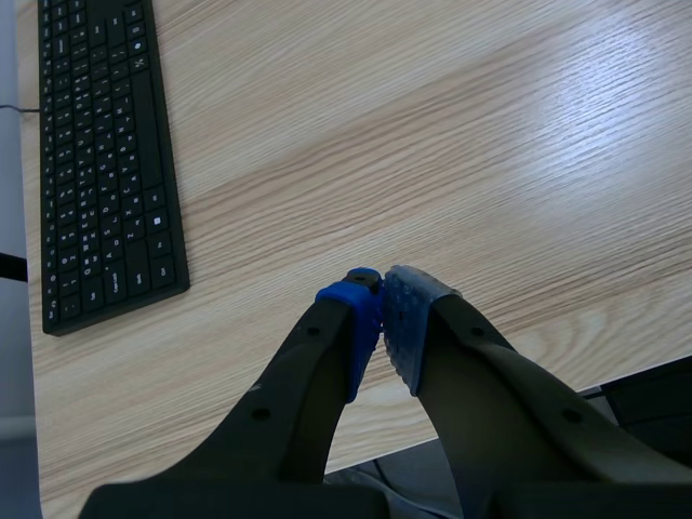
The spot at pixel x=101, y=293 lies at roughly 30 cm from the camera.
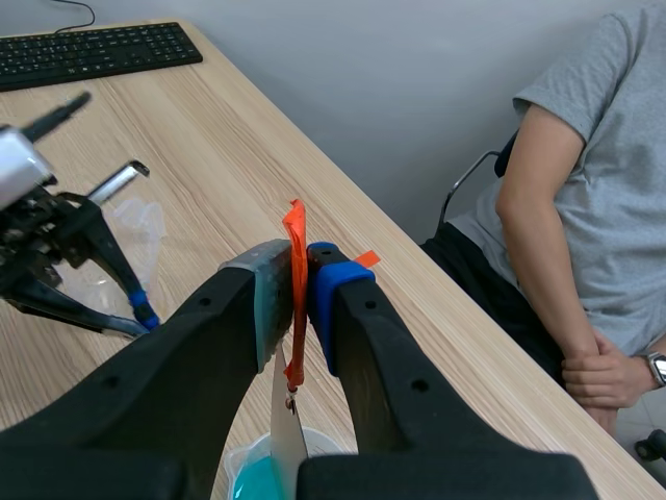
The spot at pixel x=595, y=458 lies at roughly 43 cm from the camera.
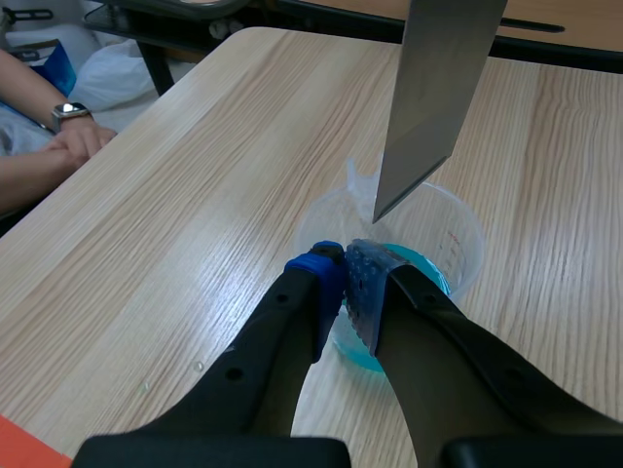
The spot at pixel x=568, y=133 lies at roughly 36 cm from the camera.
